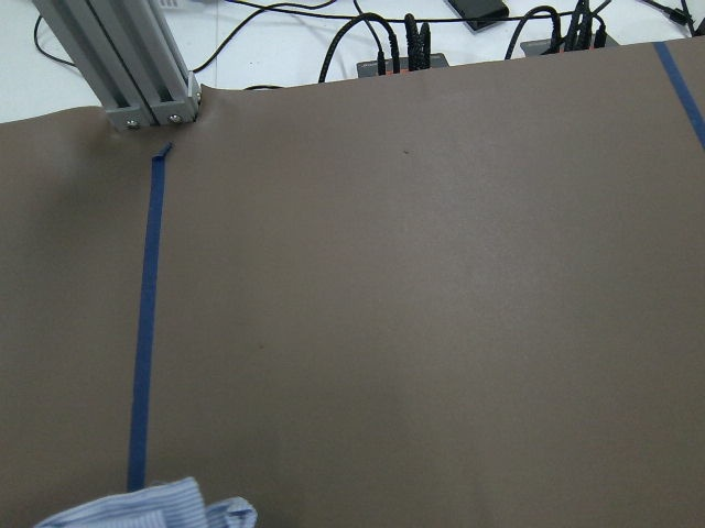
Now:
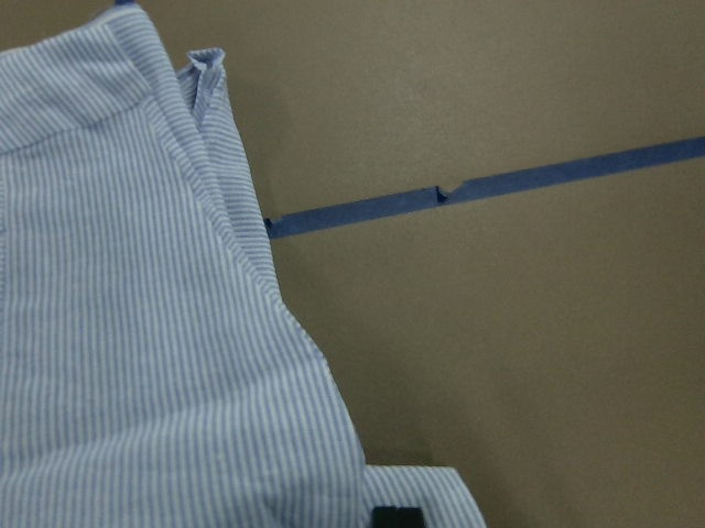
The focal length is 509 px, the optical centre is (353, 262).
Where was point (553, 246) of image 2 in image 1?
out of view
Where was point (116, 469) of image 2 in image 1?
out of view
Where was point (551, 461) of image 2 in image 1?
out of view
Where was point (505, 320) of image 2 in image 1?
out of view
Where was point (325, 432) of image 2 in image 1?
out of view
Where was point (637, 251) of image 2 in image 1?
out of view
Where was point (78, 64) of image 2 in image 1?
out of view
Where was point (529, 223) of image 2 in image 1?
out of view
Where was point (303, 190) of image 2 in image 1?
out of view
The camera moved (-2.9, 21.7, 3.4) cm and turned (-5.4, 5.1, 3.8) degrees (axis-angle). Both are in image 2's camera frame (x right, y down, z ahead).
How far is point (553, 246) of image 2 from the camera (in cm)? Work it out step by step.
Match in image 1: out of view, so can't triangulate
Depth ~ 21.0 cm
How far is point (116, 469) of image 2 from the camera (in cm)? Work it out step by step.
Match in image 1: out of view, so can't triangulate
Depth ~ 16.1 cm
